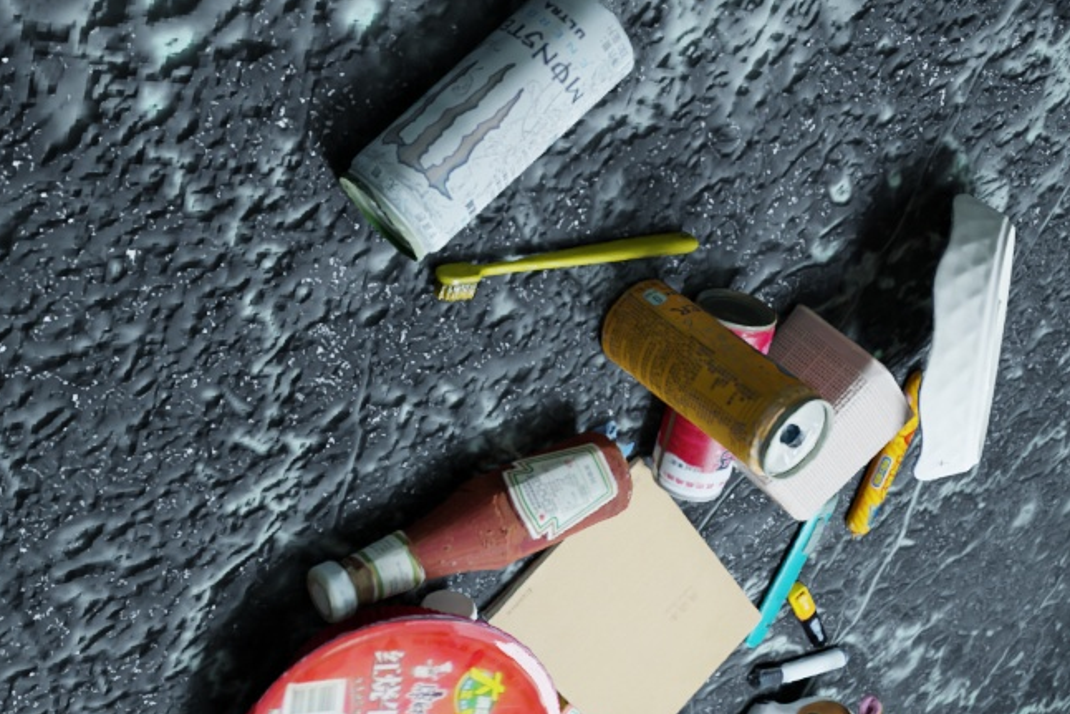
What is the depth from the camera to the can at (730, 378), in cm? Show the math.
Opposite edges: (612, 304), (815, 456)
Actual size across the line of sight ≈ 14.9 cm
Size in the image = √((815 - 612)² + (456 - 304)²) = 254 px
Focal length ≈ 1520 px
Distance from the camera = focal length × actual size / size in the image = 1520 × 14.9 / 254 = 89.2 cm
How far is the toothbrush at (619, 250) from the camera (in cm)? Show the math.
Opposite edges: (435, 285), (698, 247)
Actual size across the line of sight ≈ 15.0 cm
Size in the image = √((698 - 435)² + (285 - 247)²) = 266 px
Distance from the camera = focal length × actual size / size in the image = 1520 × 15.0 / 266 = 85.7 cm
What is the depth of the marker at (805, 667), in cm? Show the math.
Opposite edges: (749, 682), (849, 656)
Actual size across the line of sight ≈ 9.2 cm
Size in the image = √((849 - 749)² + (682 - 656)²) = 103 px
Distance from the camera = focal length × actual size / size in the image = 1520 × 9.2 / 103 = 135.8 cm
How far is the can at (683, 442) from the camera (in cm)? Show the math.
Opposite edges: (742, 292), (682, 502)
Actual size across the line of sight ≈ 14.2 cm
Size in the image = √((742 - 682)² + (502 - 292)²) = 218 px
Distance from the camera = focal length × actual size / size in the image = 1520 × 14.2 / 218 = 99.0 cm
